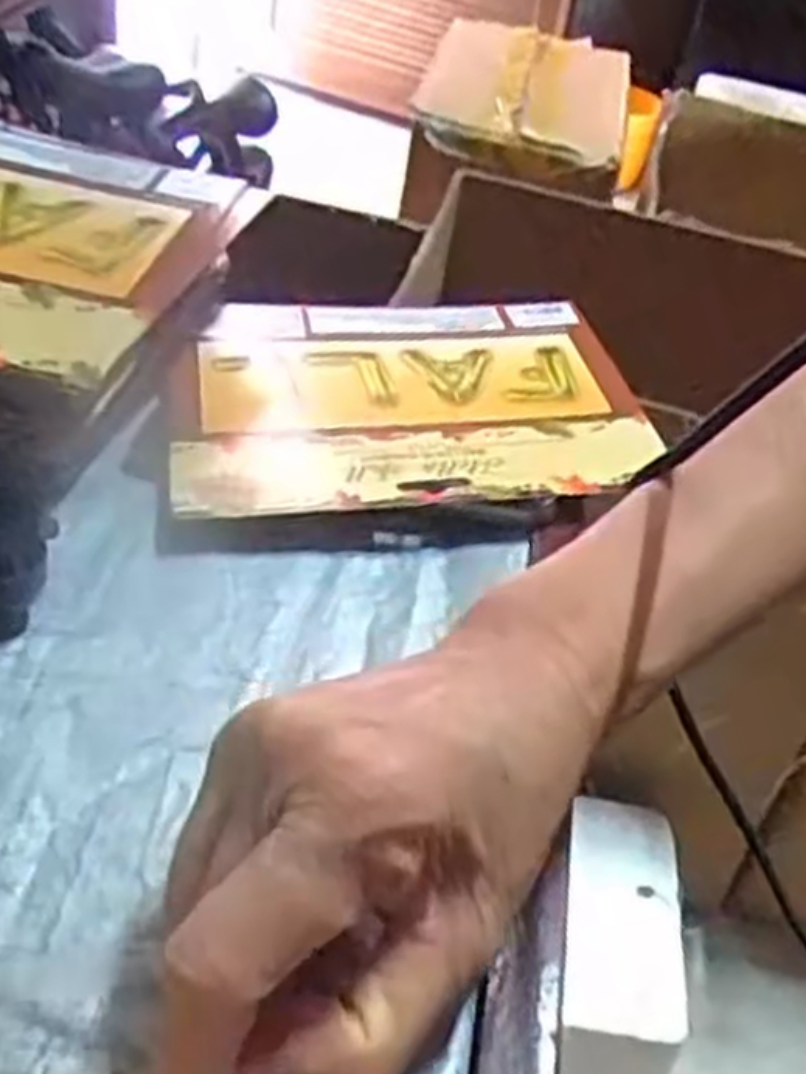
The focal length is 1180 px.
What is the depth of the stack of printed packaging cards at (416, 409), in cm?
49.9
